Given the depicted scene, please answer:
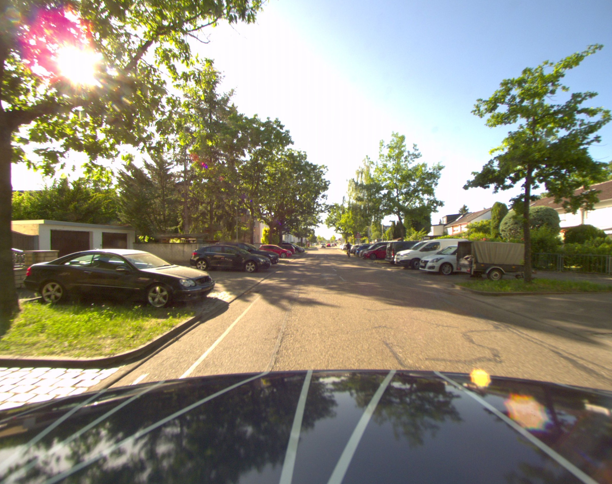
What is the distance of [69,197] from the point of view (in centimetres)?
2189

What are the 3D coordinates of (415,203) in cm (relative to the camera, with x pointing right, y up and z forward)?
(916, 321, 2021)

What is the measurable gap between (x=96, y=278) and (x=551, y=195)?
46.7 ft

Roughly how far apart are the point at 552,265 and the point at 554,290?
7.22 meters

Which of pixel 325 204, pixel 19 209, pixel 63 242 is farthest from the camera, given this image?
pixel 325 204

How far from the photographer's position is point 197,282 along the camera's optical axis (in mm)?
6599

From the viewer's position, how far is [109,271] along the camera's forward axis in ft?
20.3

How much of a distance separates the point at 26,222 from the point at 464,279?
28367 millimetres

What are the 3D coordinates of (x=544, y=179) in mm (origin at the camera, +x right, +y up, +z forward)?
(7793, 2025, 7882)

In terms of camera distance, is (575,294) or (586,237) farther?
(586,237)

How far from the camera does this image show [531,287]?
25.3 feet

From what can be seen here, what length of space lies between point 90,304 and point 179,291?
233cm

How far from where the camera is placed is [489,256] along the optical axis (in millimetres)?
9780

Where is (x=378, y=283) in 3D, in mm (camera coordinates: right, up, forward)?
(2983, -1694, 9984)

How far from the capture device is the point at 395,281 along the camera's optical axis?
35.0 feet

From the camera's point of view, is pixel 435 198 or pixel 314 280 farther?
pixel 435 198

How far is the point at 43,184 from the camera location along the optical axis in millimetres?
5916

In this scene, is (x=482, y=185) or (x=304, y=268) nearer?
(x=482, y=185)

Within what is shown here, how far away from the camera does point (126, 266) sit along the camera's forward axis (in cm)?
632

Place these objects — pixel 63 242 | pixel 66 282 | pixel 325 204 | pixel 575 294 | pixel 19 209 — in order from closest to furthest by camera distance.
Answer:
pixel 66 282 → pixel 575 294 → pixel 63 242 → pixel 19 209 → pixel 325 204

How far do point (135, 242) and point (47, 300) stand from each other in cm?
1488

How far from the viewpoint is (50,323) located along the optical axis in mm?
4786

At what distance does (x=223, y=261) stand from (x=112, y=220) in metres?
20.6
